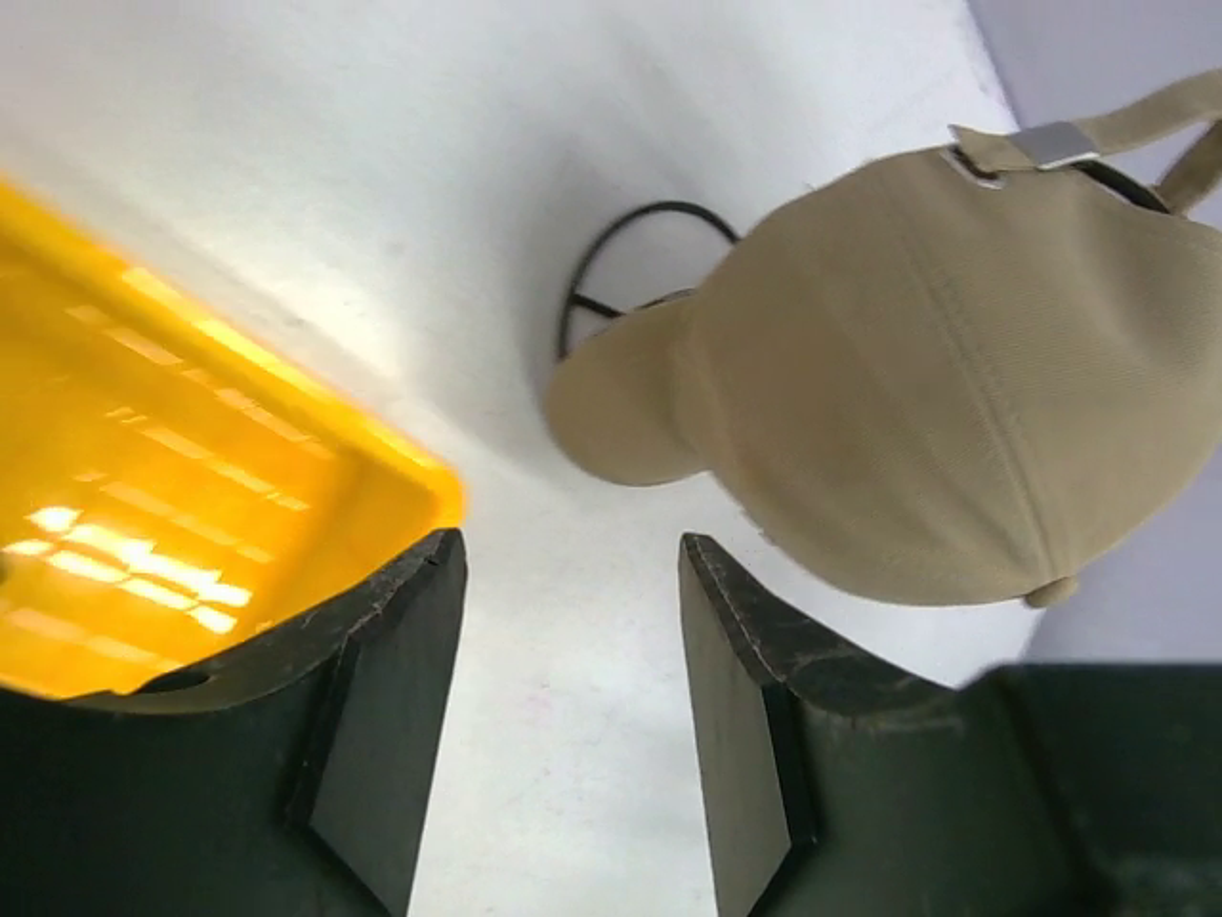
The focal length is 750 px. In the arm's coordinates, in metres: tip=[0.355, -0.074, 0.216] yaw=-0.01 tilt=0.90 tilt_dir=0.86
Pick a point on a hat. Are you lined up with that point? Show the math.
Hat: at (944, 373)
Where the gripper would land, going straight down: (276, 417)
Error right in the picture ≈ 0.114 m
Error up in the picture ≈ 0.029 m
Picture right, in the arm's axes = (cos(yaw), sin(yaw)) = (cos(-0.01), sin(-0.01)) = (1.000, -0.010)
Picture up, in the arm's axes = (-sin(yaw), cos(yaw)) = (0.010, 1.000)
Move = error right * picture right + error up * picture up = 0.114 * (1.000, -0.010) + 0.029 * (0.010, 1.000) = (0.114, 0.028) m
Target = tip + move = (0.355, -0.074) + (0.114, 0.028) = (0.469, -0.046) m
Distance to move = sqrt(0.114^2 + 0.028^2) = 0.117 m
Lined up (within 0.02 m)? 0.117 >= 0.02, so no
